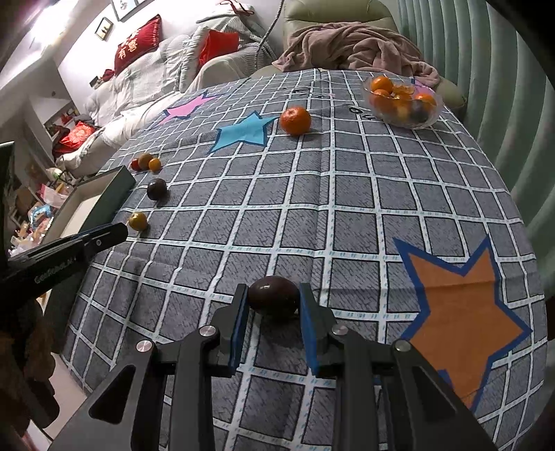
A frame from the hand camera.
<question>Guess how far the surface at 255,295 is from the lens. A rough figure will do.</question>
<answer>4 in</answer>
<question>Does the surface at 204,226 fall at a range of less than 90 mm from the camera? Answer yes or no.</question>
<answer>No</answer>
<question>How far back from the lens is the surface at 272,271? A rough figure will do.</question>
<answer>6 in</answer>
